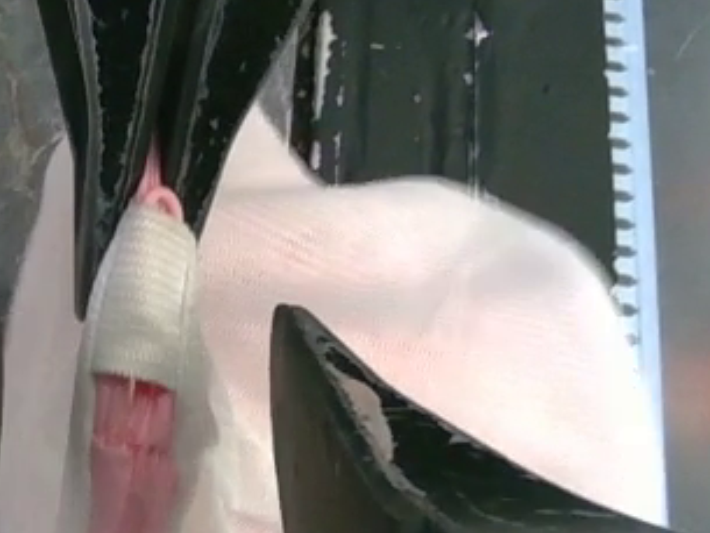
### is point (64, 503) behind point (662, 115) depth-wise
Nope

### Which is nearer in depth, point (164, 494) or point (692, 77)?
I'd say point (164, 494).

### From this vantage point, how far off is point (336, 482), in cm?
Around 10.1 centimetres.

### What is the distance between the camera and point (694, 287), in cm?
Looks like 39.6 centimetres.

### Work out how far point (359, 19) is from the camera's viewpoint. Give it in cm.
Point (359, 19) sits about 40.0 centimetres away.

### Measure the straight-line distance from point (336, 482) to point (694, 287). Give it in cm.
Looks like 31.9 centimetres.

### Determine the distance from point (164, 494) to point (662, 115). Give it in cm.
About 32.0 centimetres, straight-line.

